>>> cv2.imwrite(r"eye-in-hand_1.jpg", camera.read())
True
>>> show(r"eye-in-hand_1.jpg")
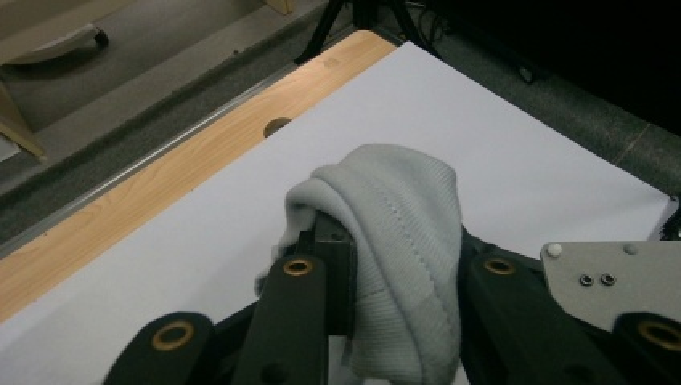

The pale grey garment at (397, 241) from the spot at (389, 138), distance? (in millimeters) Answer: Straight line: 393 mm.
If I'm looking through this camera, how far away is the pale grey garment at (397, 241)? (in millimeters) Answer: Its depth is about 80 mm.
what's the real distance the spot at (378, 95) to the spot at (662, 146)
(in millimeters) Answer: I get 1220 mm.
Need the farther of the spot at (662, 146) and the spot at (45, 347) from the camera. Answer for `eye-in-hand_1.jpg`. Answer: The spot at (662, 146) lies farther out.
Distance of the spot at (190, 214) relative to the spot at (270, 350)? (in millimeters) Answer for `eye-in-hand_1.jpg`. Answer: Around 407 mm, point to point.
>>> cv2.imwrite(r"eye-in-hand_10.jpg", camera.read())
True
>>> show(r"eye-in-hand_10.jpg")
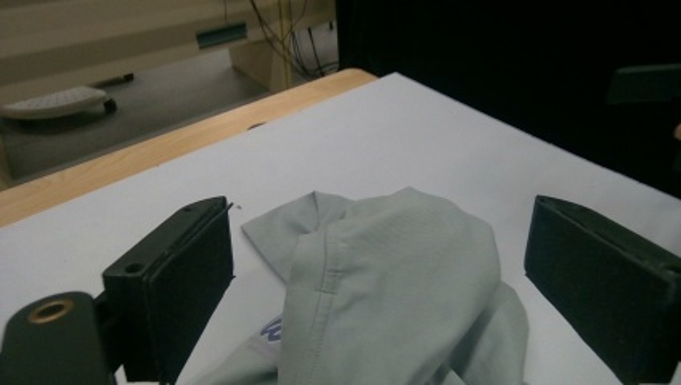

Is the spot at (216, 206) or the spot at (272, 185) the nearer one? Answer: The spot at (216, 206) is nearer.
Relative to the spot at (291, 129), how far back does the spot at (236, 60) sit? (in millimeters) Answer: Around 1458 mm deeper.
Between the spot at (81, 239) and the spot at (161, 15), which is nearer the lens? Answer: Closer: the spot at (81, 239)
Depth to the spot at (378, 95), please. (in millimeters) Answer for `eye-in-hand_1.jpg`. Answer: That's 498 mm.
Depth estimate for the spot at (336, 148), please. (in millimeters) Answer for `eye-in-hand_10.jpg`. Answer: The spot at (336, 148) sits about 430 mm away.
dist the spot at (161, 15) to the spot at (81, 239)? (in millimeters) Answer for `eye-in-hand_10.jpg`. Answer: I'd say 1174 mm.
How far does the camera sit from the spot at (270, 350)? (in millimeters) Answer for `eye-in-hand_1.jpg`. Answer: Somewhere near 52 mm.
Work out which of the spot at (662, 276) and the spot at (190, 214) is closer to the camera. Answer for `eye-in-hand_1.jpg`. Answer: The spot at (662, 276) is nearer.
